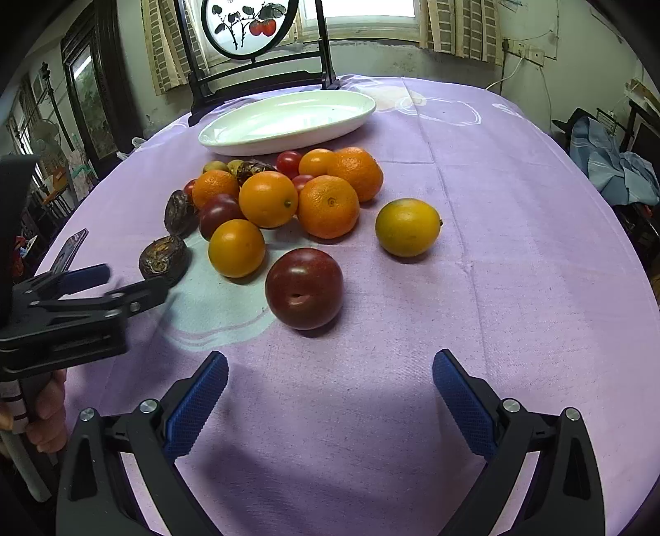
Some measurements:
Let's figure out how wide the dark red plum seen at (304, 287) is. About 3.9 centimeters.
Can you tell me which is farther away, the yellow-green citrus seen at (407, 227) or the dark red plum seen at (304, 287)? The yellow-green citrus is farther.
